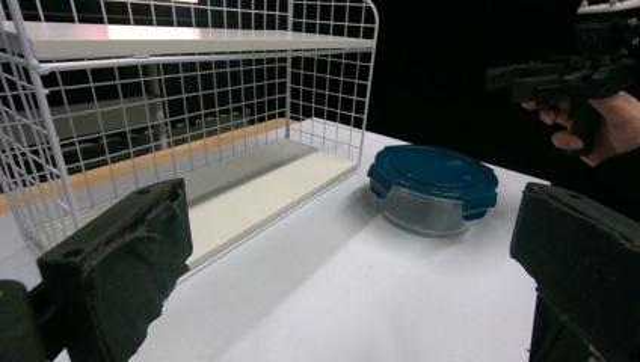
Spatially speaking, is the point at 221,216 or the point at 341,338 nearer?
the point at 341,338

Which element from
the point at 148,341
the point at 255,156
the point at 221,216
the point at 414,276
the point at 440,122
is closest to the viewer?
the point at 148,341

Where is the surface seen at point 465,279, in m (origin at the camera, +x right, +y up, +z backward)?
(0.146, -0.099, -0.326)

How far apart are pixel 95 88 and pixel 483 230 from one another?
51.2 centimetres

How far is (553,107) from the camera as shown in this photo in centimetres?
39.1

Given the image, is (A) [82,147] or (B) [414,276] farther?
(A) [82,147]

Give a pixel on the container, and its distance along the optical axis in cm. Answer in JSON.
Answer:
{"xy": [433, 184], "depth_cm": 38.5}

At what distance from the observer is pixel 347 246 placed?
0.361 m

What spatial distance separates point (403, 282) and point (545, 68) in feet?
0.970

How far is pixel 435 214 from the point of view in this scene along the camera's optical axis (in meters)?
0.380

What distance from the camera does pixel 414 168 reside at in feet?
1.365

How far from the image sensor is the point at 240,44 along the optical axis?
261mm

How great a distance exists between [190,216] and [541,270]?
34.7 centimetres

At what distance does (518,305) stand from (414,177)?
0.167 meters

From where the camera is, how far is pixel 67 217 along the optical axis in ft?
1.115

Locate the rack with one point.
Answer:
(187, 113)

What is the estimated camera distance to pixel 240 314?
0.268 metres

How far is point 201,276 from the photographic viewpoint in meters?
0.302

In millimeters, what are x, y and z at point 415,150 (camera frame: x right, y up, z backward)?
(137, 45, -470)
